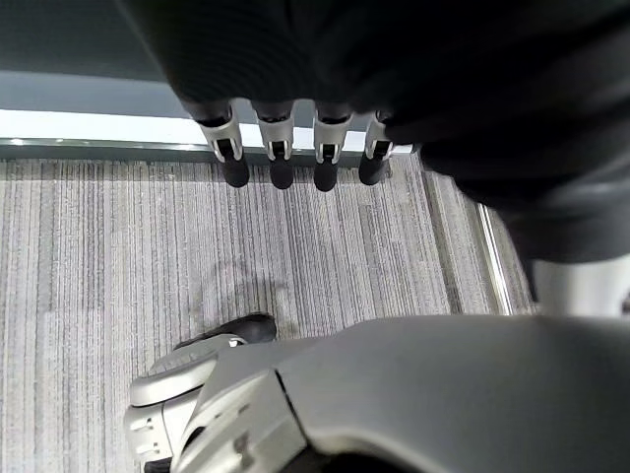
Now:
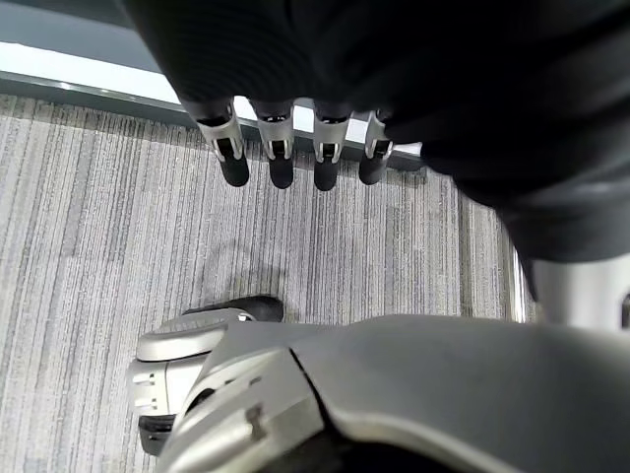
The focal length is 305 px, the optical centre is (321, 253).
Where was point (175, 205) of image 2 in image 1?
[148, 240]
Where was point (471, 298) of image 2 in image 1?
[454, 278]
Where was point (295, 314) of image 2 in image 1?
[289, 327]
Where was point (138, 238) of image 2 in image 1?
[115, 281]
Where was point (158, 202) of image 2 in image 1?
[130, 240]
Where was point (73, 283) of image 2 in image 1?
[55, 338]
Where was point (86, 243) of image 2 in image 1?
[62, 296]
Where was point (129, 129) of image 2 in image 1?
[88, 173]
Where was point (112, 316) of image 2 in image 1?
[102, 365]
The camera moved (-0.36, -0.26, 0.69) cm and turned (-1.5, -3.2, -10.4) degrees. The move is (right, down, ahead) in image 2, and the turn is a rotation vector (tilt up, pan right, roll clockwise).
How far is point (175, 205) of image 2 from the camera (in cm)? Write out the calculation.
Same point in image 1: (148, 240)
Lens distortion: small
With the camera's turn undone = (148, 240) rotated by (1.5, 3.2, 10.4) degrees = (175, 204)
Parallax in y = 204 − 205 = -1 px, too small to triangulate
Estimated depth ≈ 57.2 cm
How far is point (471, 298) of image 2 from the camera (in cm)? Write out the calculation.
Same point in image 1: (454, 278)
Lens distortion: small
With the camera's turn undone = (454, 278) rotated by (1.5, 3.2, 10.4) degrees = (468, 296)
Parallax in x = 468 − 471 = -3 px, too small to triangulate
Estimated depth ≈ 72.6 cm
